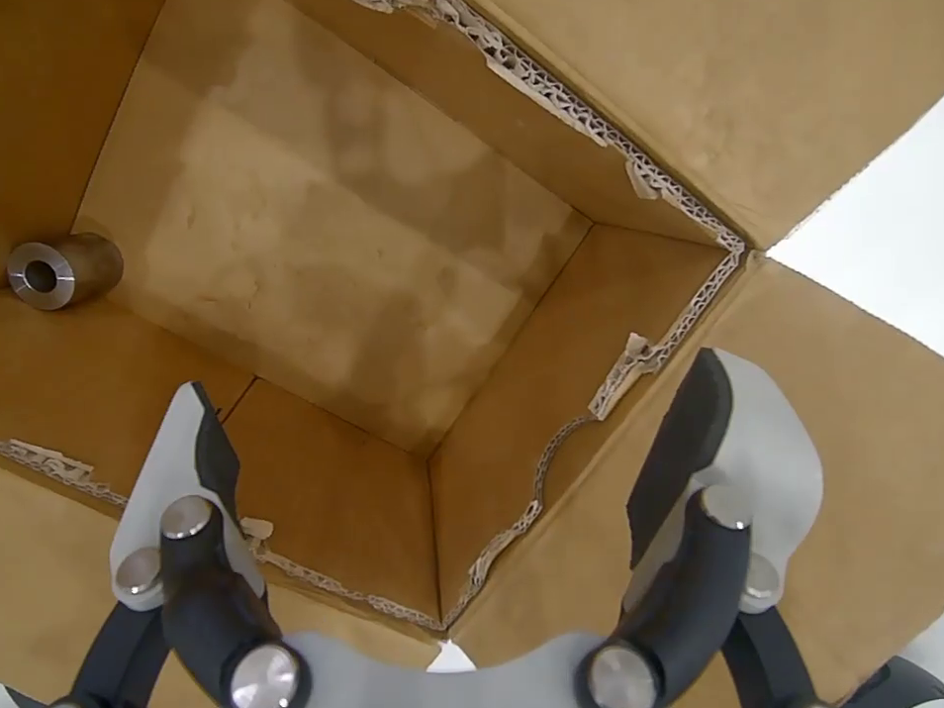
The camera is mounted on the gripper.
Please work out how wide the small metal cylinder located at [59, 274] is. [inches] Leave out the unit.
1.4

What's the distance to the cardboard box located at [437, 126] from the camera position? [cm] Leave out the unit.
30.3

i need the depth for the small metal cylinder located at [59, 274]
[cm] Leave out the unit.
26.3

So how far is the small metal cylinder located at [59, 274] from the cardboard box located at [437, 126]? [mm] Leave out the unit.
234

